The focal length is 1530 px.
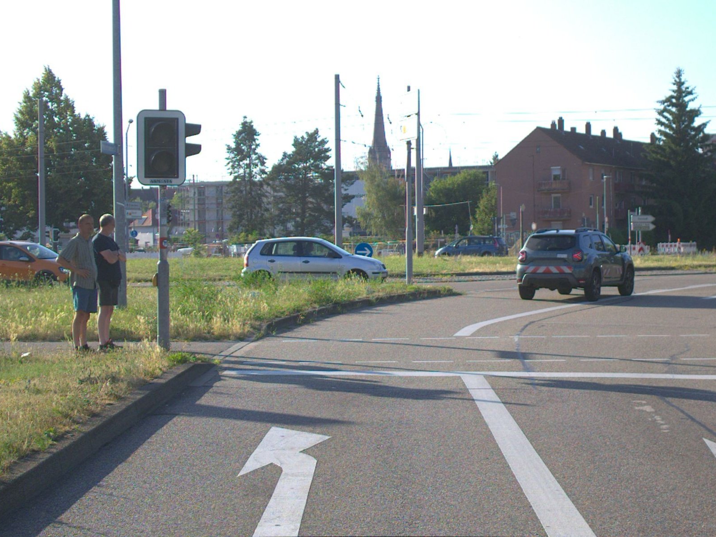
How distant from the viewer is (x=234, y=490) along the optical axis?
363 inches

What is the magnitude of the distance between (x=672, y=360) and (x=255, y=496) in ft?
36.4

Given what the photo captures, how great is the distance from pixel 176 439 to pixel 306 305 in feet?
53.5

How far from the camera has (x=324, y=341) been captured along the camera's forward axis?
73.2 ft

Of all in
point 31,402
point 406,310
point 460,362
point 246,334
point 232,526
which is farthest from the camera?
point 406,310

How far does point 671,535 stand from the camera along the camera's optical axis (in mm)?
7992

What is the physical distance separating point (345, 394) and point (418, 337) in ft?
26.6

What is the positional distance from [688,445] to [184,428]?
3.92 meters

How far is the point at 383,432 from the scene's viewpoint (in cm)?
1203

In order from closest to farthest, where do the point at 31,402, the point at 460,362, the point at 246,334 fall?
the point at 31,402, the point at 460,362, the point at 246,334

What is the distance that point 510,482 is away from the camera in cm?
970

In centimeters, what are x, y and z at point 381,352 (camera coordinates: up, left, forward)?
(-109, -30, 1994)

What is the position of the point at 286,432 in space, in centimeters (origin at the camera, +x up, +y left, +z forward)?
(-126, 55, 1191)

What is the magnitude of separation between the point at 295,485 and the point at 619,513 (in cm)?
204

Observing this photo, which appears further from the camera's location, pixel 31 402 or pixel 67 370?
pixel 67 370

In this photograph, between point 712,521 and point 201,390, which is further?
point 201,390

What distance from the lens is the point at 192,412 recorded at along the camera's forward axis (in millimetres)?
13354

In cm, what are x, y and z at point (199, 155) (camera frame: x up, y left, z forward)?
(150, 213, 2059)

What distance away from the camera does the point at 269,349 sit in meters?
20.8

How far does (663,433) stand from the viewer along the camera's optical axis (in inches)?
475

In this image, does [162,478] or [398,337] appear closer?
[162,478]

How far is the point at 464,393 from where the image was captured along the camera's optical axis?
1507 cm

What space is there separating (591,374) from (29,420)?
309 inches
